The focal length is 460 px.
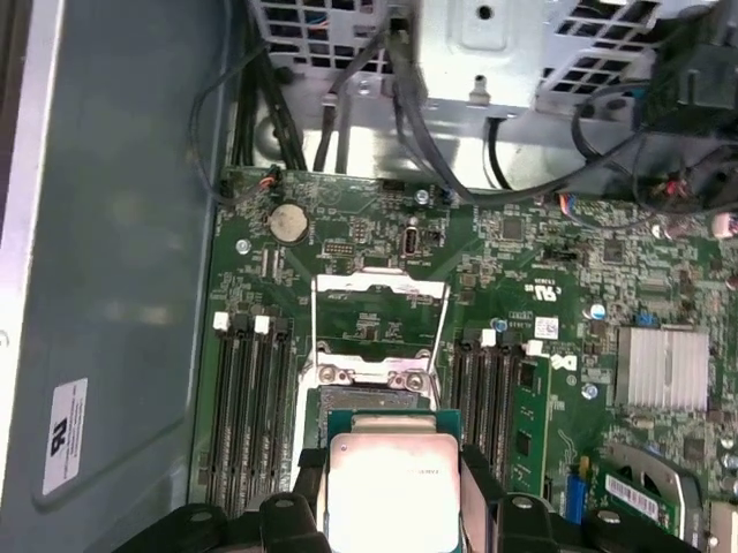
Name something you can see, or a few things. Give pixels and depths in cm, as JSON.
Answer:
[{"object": "green motherboard", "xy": [520, 265], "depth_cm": 25.2}, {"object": "cpu cover", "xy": [378, 312], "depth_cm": 24.8}]

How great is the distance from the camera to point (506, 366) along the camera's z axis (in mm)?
243

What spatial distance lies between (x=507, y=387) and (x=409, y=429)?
0.108 metres

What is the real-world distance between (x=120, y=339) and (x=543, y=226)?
8.43 inches

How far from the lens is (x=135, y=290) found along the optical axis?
0.549 feet

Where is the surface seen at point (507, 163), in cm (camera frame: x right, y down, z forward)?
(8.3, -7.0, 26.9)

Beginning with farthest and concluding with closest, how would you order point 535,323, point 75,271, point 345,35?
point 535,323
point 345,35
point 75,271

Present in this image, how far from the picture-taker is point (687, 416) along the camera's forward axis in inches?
9.88

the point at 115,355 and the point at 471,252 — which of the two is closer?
the point at 115,355

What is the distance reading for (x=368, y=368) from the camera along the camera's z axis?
0.239m

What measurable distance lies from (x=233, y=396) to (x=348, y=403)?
6.1cm

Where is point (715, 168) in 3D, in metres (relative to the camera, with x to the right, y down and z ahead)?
(0.191, -0.062, 0.247)

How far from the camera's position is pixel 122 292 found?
158mm

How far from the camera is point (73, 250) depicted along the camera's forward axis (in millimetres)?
124

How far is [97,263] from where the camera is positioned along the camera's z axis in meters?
0.138

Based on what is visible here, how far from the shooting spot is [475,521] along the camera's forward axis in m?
0.125

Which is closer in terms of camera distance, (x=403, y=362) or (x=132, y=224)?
(x=132, y=224)

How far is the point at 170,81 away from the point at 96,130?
0.068 meters
